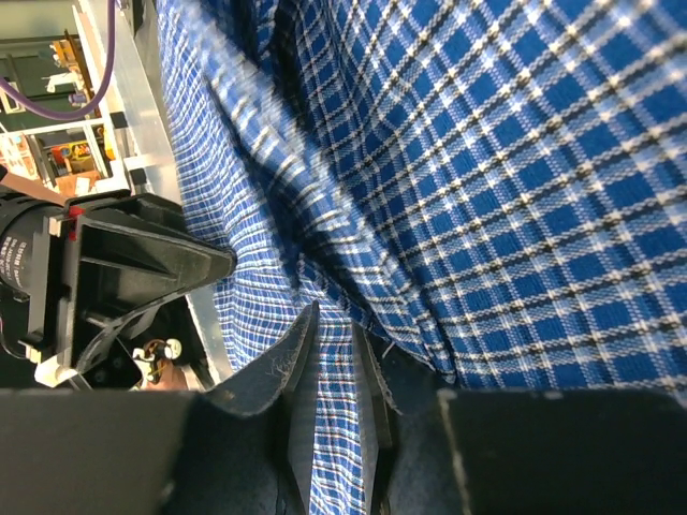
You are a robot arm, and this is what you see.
**Question:** is the surface at [613, 207] behind the surface at [277, 297] depth-wise
**Answer:** no

**Question:** Is it the case that the surface at [148, 238] lies farther from the camera than the surface at [360, 280]?
**Answer:** yes

**Question:** The surface at [39, 167] is how far from the camera?
**Answer:** 130.9 inches

**Question:** How far away from the viewer does the surface at [338, 211] sit?
**Answer:** 5.1 inches

**Question:** From where this photo was taken, how far away is the surface at [413, 287]?
**Answer:** 4.4 inches

**Question:** distance from the surface at [360, 280] to the surface at [613, 207]?
**Answer:** 3.0 inches

